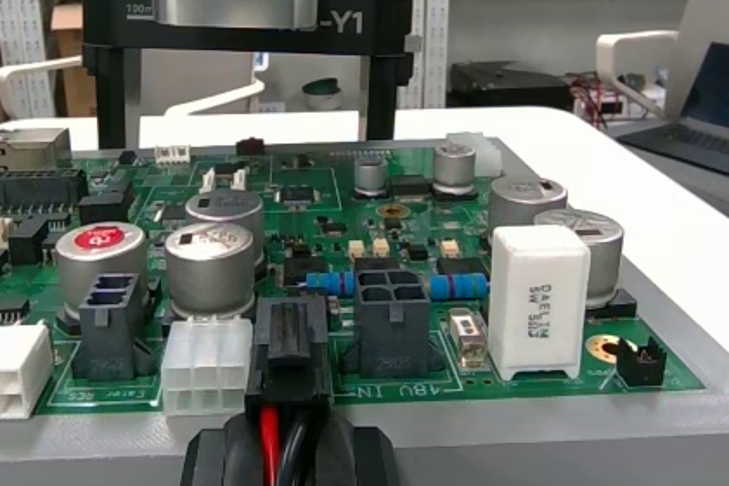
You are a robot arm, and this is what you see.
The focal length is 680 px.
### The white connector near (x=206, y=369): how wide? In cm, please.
1.4 centimeters.

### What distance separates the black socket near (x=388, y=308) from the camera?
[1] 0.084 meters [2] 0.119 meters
2

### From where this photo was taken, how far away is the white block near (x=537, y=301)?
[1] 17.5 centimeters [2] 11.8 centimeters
2

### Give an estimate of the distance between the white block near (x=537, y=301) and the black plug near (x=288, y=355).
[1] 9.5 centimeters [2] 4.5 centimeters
2

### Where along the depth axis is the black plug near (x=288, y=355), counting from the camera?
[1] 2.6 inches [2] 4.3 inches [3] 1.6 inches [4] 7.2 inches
2

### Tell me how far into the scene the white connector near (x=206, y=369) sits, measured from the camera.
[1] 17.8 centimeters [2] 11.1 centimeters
2

